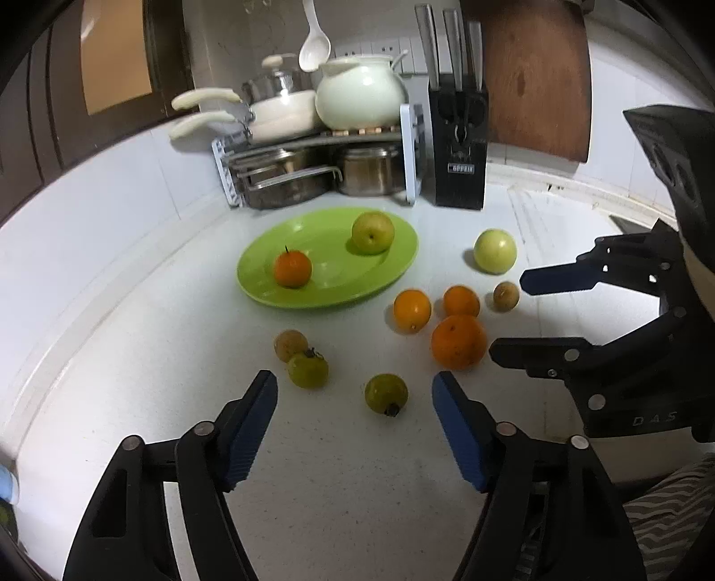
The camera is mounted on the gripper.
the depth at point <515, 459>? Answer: approx. 5.8 cm
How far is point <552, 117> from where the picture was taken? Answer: approx. 33.6 cm
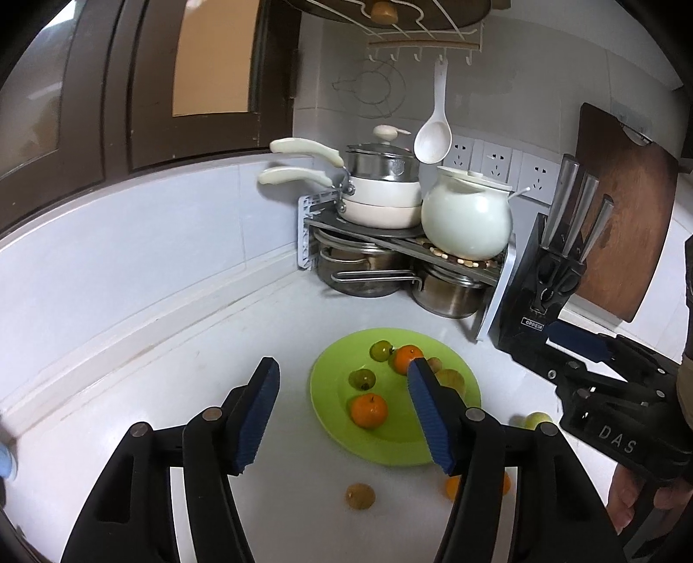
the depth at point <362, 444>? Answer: approx. 24.2 cm
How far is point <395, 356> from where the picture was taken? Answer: approx. 34.6 cm
